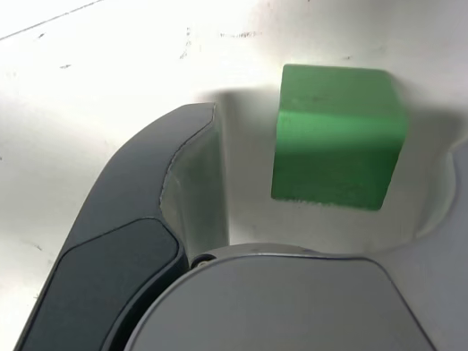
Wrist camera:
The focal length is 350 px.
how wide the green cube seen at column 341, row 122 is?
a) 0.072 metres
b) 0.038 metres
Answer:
b)
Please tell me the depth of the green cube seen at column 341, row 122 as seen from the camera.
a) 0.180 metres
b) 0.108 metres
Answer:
b)
